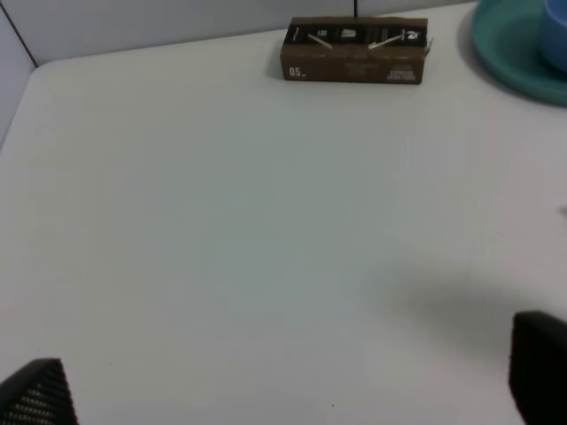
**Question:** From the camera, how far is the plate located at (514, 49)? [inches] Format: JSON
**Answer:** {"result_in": 23}

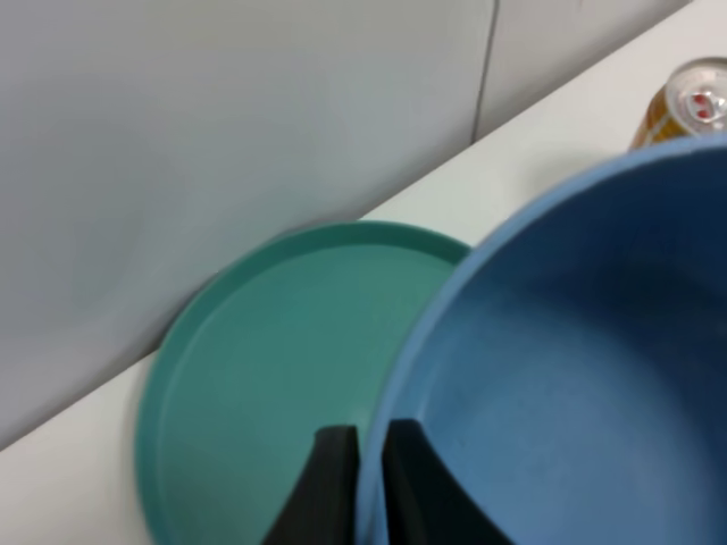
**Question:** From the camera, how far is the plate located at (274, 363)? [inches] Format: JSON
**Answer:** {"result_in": 15}

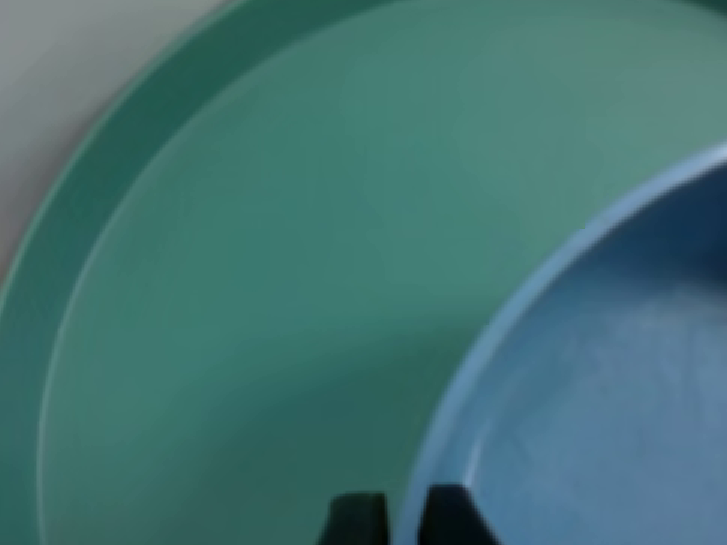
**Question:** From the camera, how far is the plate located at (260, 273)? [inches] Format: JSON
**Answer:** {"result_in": 8}

